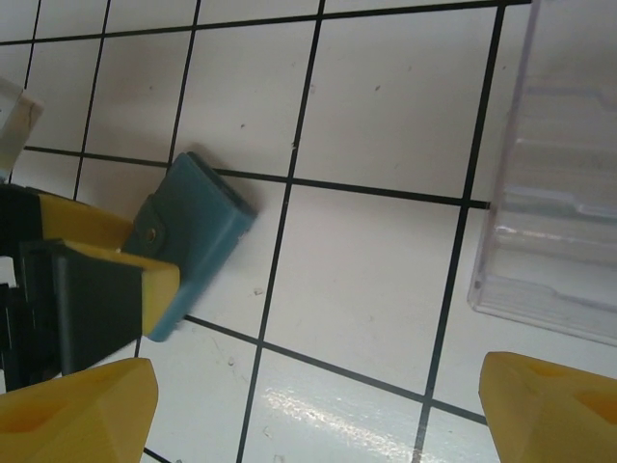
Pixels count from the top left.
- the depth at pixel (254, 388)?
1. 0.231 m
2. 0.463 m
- 1
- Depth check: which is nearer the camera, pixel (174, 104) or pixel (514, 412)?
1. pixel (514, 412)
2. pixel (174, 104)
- 1
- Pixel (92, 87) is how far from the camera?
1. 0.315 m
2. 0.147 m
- 1
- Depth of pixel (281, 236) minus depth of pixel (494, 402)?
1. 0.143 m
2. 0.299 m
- 1
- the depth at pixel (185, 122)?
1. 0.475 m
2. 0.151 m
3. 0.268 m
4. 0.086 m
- 3
